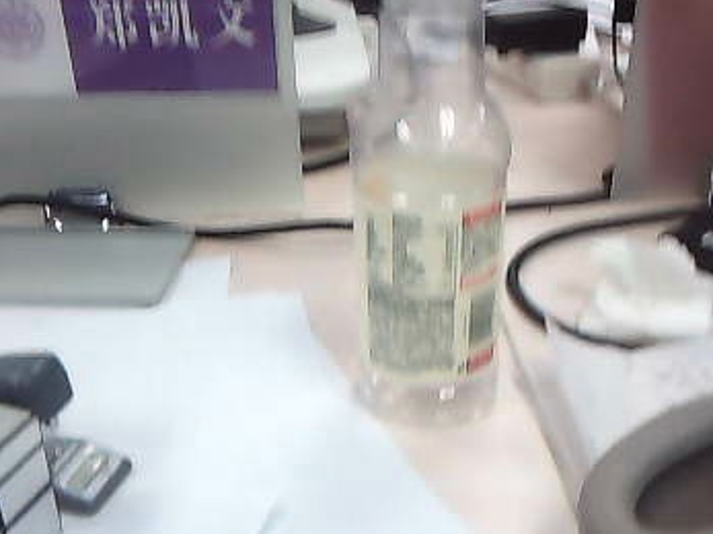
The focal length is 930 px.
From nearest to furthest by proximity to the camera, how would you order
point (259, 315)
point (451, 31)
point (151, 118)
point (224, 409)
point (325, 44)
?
point (451, 31) < point (224, 409) < point (259, 315) < point (151, 118) < point (325, 44)

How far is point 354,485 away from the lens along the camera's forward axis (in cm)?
37.5

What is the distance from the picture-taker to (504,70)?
864 millimetres

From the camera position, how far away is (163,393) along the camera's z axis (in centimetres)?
44.0

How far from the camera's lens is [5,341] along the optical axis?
19.10 inches

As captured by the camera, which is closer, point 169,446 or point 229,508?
point 229,508

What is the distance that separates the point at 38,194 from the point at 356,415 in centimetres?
30.2

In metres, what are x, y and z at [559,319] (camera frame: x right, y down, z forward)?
(0.108, 0.028, 0.494)

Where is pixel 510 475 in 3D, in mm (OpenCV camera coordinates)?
(64, 86, 379)

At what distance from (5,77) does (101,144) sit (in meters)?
0.07

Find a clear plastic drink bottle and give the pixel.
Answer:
(430,206)

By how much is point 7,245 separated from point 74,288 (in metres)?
0.08

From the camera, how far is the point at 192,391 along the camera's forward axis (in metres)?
0.44

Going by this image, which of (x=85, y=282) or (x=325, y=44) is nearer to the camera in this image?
(x=85, y=282)

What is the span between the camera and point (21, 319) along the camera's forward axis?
1.664 feet

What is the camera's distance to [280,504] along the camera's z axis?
36.6cm

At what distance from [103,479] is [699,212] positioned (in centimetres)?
38.8

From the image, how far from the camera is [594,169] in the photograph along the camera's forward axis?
69.3cm
